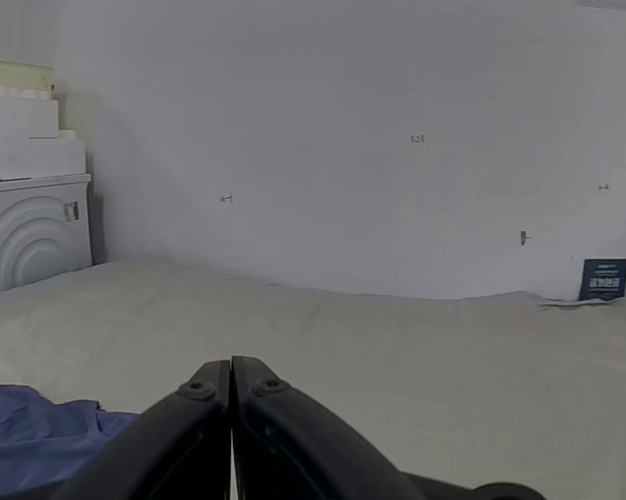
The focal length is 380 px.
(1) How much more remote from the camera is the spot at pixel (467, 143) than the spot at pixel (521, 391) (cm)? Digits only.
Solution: 45.5
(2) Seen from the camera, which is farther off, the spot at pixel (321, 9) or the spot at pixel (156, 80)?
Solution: spot at pixel (156, 80)
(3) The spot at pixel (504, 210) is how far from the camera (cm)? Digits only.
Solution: 107.5
